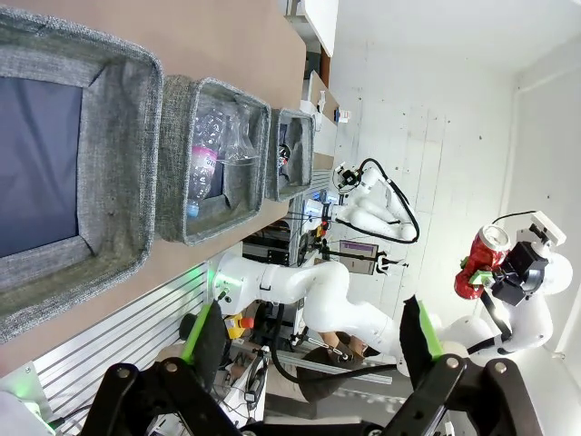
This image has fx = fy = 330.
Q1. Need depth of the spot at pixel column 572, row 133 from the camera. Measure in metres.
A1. Approximately 1.817 metres.

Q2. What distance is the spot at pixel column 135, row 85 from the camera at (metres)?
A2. Approximately 0.290 metres.

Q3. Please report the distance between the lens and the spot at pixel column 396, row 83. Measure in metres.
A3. Approximately 3.282 metres.

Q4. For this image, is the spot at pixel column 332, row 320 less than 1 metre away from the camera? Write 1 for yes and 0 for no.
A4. 1

